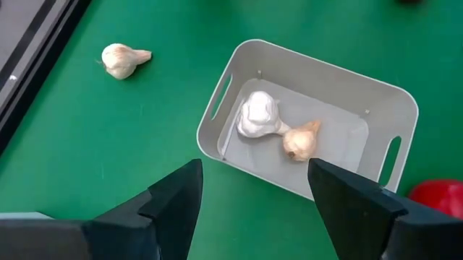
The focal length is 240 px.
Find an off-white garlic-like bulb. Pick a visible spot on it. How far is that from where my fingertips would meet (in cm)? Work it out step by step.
Where the fingertips would meet: pixel (255, 173), depth ≈ 11.0 cm
Off-white garlic-like bulb: pixel (121, 58), depth ≈ 30.7 cm
Ahead = object depth - fingertip depth = 30.7 - 11.0 = 19.7 cm
Right of the fingertips ≈ -15.8 cm
Down from the fingertips ≈ -11.7 cm
Straight-line distance = sqrt(ahead^2 + right^2 + down^2) = sqrt(19.7^2 + (-15.8)^2 + (-11.7)^2) = 27.8 cm
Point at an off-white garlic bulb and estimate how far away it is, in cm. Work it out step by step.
Position in the image: (299, 137)
Opposite edges: (284, 136), (316, 142)
Span in pixels = sqrt((316 - 284)^2 + (142 - 136)^2) = 33 px
Physical span ≈ 3.9 cm
Depth = focal length * physical span / span in pixels = 240 * 3.9 / 33 = 28.4 cm
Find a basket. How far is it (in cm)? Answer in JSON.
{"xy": [365, 109], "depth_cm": 28.8}
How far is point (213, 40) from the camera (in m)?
0.349
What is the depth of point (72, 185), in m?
0.315
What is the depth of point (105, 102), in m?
0.338
